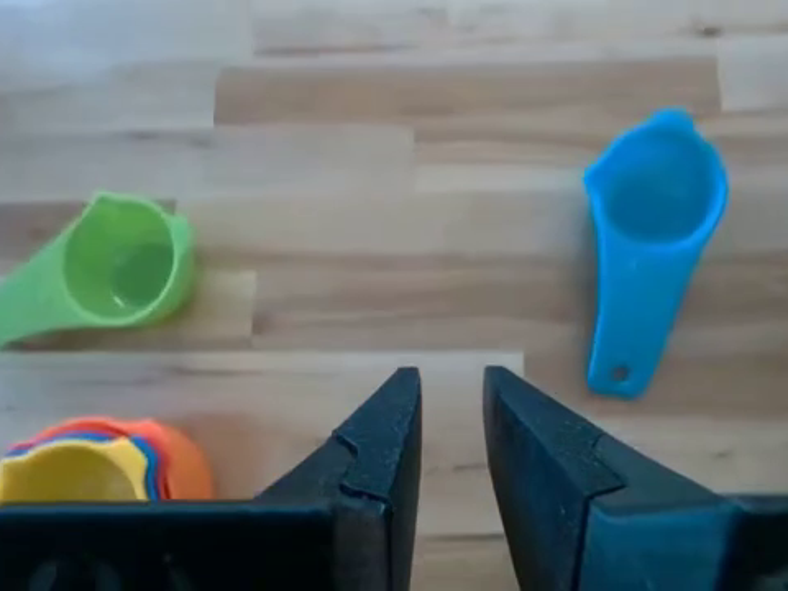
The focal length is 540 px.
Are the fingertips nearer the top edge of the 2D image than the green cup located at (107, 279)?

no

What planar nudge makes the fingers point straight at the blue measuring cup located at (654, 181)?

right 0.112 m and up 0.017 m

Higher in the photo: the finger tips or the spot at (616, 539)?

the finger tips

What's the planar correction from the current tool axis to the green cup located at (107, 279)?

left 0.175 m and down 0.038 m

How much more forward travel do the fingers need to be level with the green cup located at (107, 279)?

0.179 m

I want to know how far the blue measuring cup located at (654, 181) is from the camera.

0.264 m

